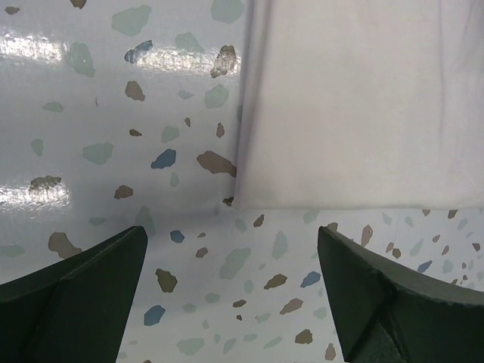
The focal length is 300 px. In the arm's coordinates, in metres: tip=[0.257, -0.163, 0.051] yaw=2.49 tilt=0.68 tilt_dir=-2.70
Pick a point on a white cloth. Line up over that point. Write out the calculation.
White cloth: pixel (364, 113)
Going straight down, the gripper lands at: (209, 206)
Gap right in the picture ~ 0.116 m
Gap up in the picture ~ 0.058 m
Picture right, in the arm's axes = (cos(yaw), sin(yaw)) = (cos(2.49), sin(2.49)) = (-0.795, 0.606)
Picture up, in the arm's axes = (-sin(yaw), cos(yaw)) = (-0.606, -0.795)
Move = gap right * picture right + gap up * picture up = 0.116 * (-0.795, 0.606) + 0.058 * (-0.606, -0.795) = (-0.127, 0.024) m
New position = tip + move = (0.257, -0.163) + (-0.127, 0.024) = (0.130, -0.139) m
Length of the move = sqrt((-0.127)**2 + 0.024**2) = 0.129 m
Lined up to begin with (within 0.02 m)? 0.129 >= 0.02, so no
